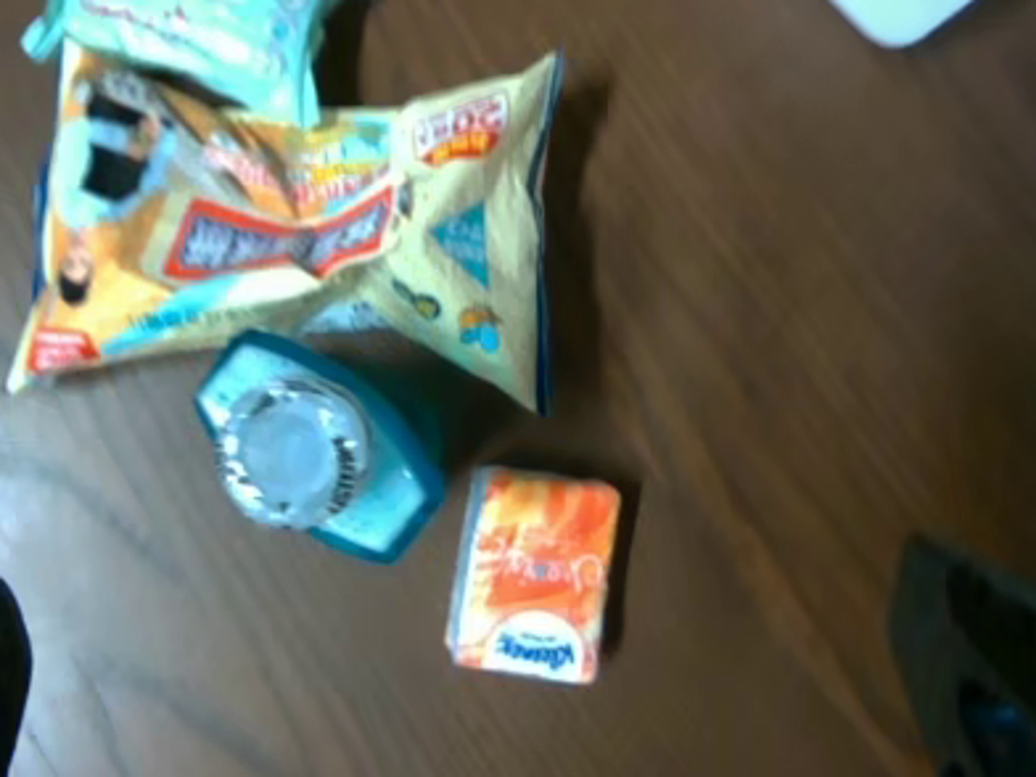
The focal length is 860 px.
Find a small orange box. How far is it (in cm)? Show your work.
Position in the image: (535, 574)
Edges: (527, 678), (553, 474)
Size in pixels = √((553 − 527)² + (678 − 474)²) = 206 px
Real size ≈ 7.4 cm
Depth = focal length × real size ÷ size in pixels = 860 × 7.4 ÷ 206 = 30.9 cm
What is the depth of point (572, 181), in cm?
36.0
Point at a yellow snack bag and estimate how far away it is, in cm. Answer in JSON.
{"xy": [297, 218], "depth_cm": 32.6}
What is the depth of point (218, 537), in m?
0.339
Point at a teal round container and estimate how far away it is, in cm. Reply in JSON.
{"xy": [307, 453], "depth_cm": 17.7}
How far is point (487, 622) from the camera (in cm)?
31.1
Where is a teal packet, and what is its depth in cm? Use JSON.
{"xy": [188, 6], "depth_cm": 33.1}
